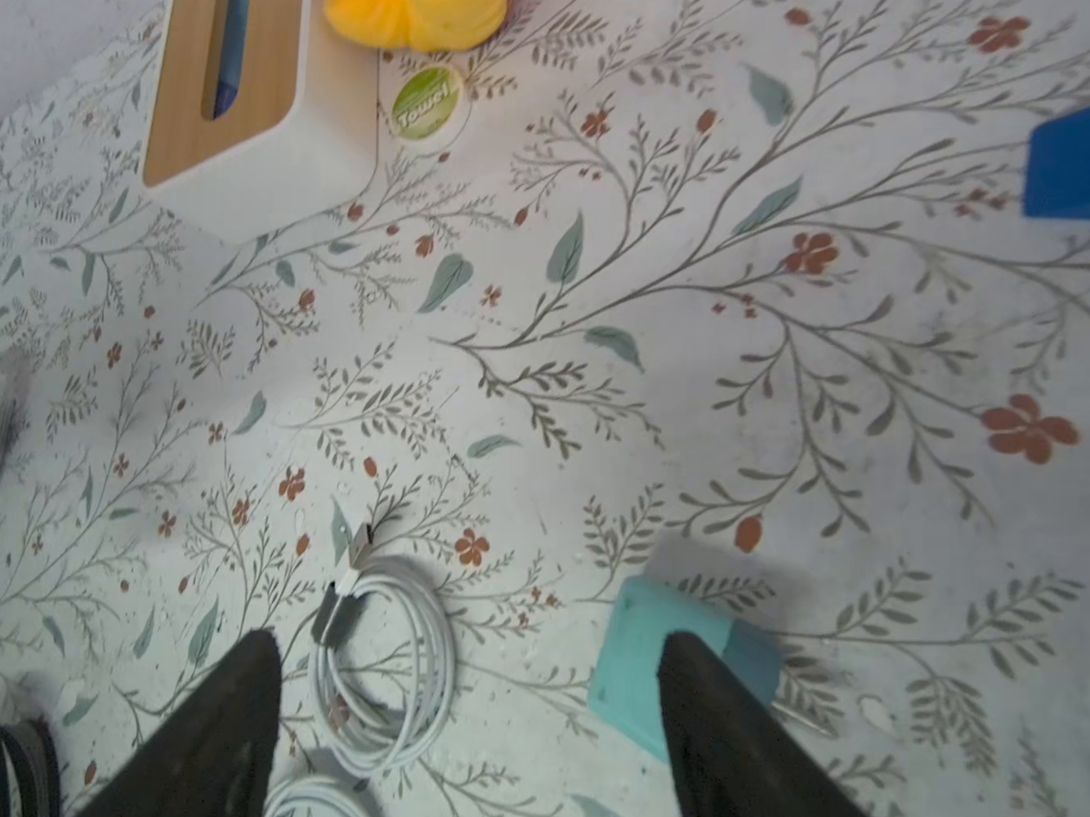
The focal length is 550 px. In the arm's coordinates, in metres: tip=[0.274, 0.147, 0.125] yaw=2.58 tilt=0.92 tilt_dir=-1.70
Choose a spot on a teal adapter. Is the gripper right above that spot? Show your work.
Teal adapter: pixel (636, 663)
Where the gripper would land: (613, 625)
Offset right in the image ≈ 0.007 m
Offset up in the image ≈ -0.009 m
Image right, in the arm's axes = (cos(yaw), sin(yaw)) = (cos(2.58), sin(2.58)) = (-0.846, 0.533)
Image up, in the arm's axes = (-sin(yaw), cos(yaw)) = (-0.533, -0.846)
Move = offset right × image right + offset up × image up = 0.007 × (-0.846, 0.533) + (-0.009) × (-0.533, -0.846) = (-0.001, 0.011) m
Target = tip + move = (0.274, 0.147) + (-0.001, 0.011) = (0.273, 0.158) m
Length of the move = √((-0.001)² + 0.011²) = 0.011 m
Lined up (within 0.02 m)? 0.011 < 0.02, so yes
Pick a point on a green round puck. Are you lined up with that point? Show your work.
Green round puck: pixel (426, 100)
Where the gripper would land: (613, 625)
Offset right in the image ≈ -0.083 m
Offset up in the image ≈ 0.234 m
Image right, in the arm's axes = (cos(yaw), sin(yaw)) = (cos(2.58), sin(2.58)) = (-0.846, 0.533)
Image up, in the arm's axes = (-sin(yaw), cos(yaw)) = (-0.533, -0.846)
Move = offset right × image right + offset up × image up = -0.083 × (-0.846, 0.533) + 0.234 × (-0.533, -0.846) = (-0.055, -0.242) m
Target = tip + move = (0.274, 0.147) + (-0.055, -0.242) = (0.219, -0.095) m
Length of the move = √((-0.055)² + (-0.242)²) = 0.248 m
Lined up (within 0.02 m)? 0.248 ≥ 0.02, so no
